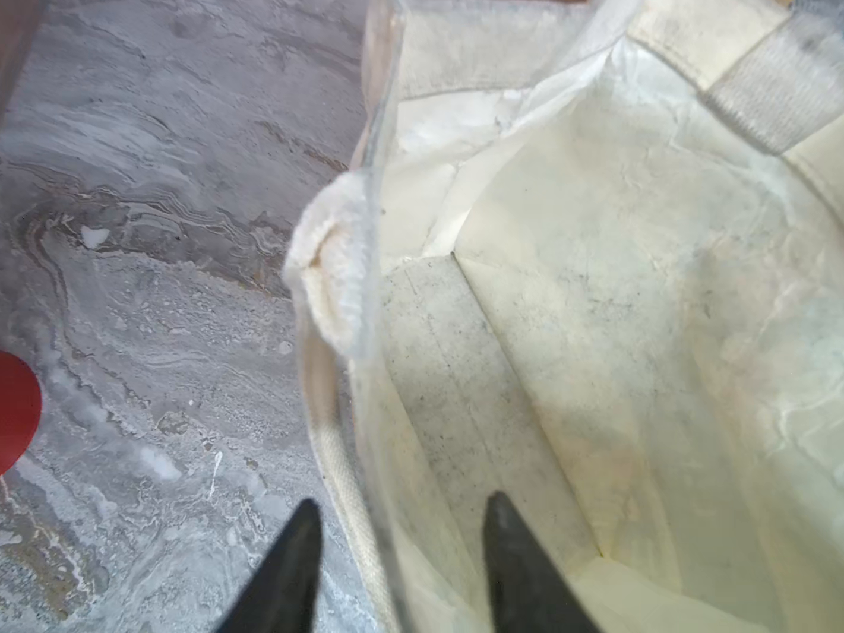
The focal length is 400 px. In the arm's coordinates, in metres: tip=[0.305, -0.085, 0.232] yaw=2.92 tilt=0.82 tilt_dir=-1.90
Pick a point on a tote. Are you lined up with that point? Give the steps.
Tote: pixel (621, 312)
Where the gripper would land, going straight down: (362, 468)
Gap right in the image ~ 0.149 m
Gap up in the image ~ 0.085 m
Image right, in the arm's axes = (cos(yaw), sin(yaw)) = (cos(2.92), sin(2.92)) = (-0.976, 0.220)
Image up, in the arm's axes = (-sin(yaw), cos(yaw)) = (-0.220, -0.976)
Move = gap right * image right + gap up * image up = 0.149 * (-0.976, 0.220) + 0.085 * (-0.220, -0.976) = (-0.164, -0.050) m
Goal = tip + move = (0.305, -0.085) + (-0.164, -0.050) = (0.141, -0.135) m
Distance to move = sqrt((-0.164)**2 + (-0.050)**2) = 0.171 m
Lined up (within 0.02 m)? 0.171 >= 0.02, so no
